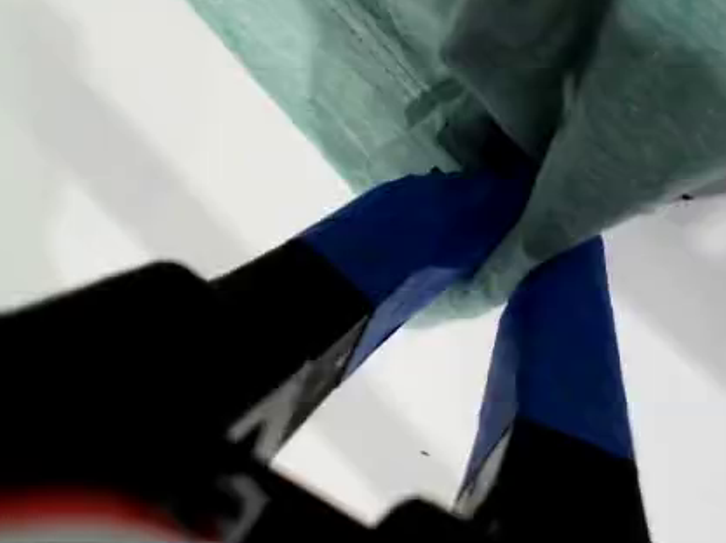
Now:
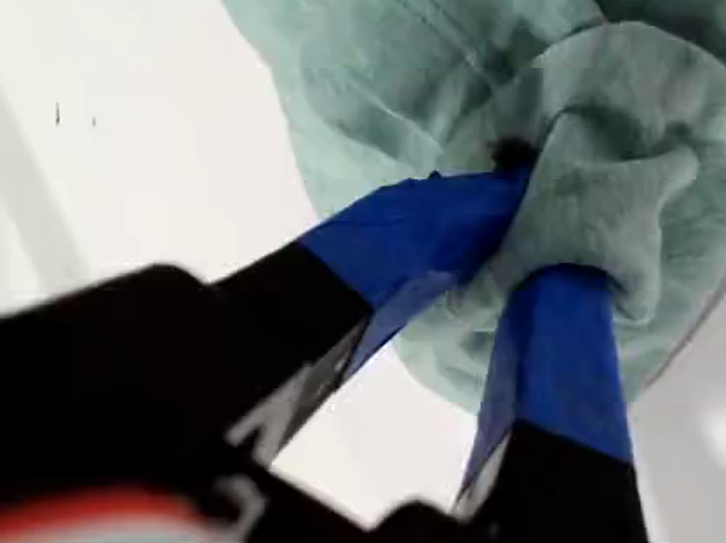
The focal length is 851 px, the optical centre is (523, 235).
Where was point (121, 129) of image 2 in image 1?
out of view
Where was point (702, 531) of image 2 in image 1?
out of view
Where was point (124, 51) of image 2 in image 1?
out of view
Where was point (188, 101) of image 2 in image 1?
out of view
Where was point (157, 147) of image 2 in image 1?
out of view
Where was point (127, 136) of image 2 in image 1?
out of view
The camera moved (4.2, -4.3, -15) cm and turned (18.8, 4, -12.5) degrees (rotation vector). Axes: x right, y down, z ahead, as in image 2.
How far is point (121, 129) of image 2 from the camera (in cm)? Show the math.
Same point in image 1: out of view, so can't triangulate
Depth ≈ 31.3 cm
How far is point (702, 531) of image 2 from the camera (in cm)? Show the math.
Same point in image 1: out of view, so can't triangulate
Depth ≈ 23.6 cm
